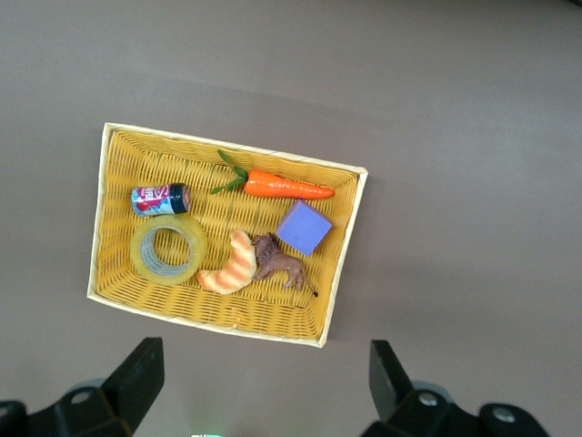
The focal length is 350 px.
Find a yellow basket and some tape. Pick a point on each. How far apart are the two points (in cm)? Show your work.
Yellow basket: at (140, 157), depth ≈ 56.8 cm
Tape: at (158, 272), depth ≈ 56.1 cm
Gap in the image plane ≈ 18.9 cm
Depth gap = 56.8 - 56.1 = 0.7 cm
Straight-line distance = √(gap in the image plane² + depth gap²) = √(18.9² + 0.7²) = 18.9 cm
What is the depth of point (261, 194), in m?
0.557
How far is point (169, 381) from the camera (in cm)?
64.4
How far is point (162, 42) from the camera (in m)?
0.550
